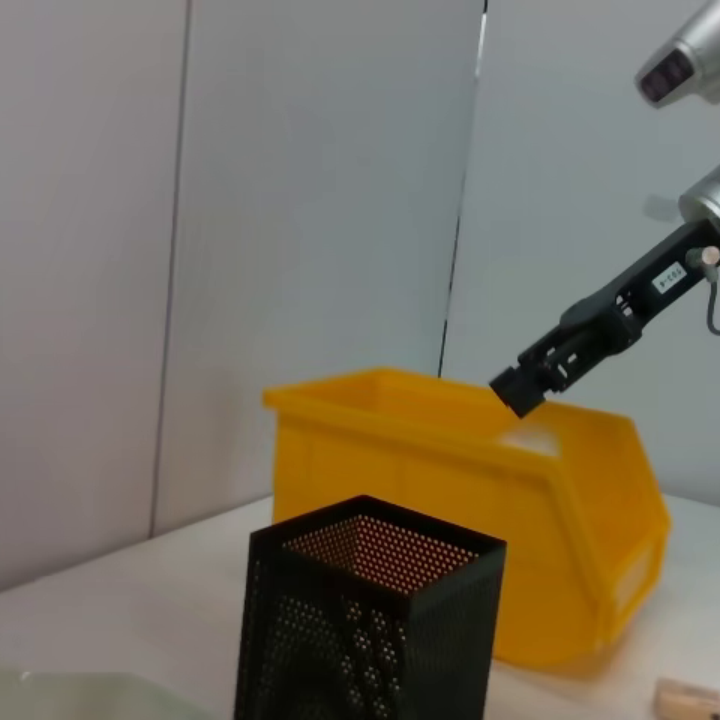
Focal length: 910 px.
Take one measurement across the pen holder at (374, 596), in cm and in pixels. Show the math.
Physical span ≈ 9.6 cm
Opposite edges: (244, 602), (494, 626)
Span in pixels = sqrt((494 - 244)^2 + (626 - 602)^2) = 251 px
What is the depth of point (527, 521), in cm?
46.6
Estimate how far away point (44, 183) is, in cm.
49.1
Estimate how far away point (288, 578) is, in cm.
32.6
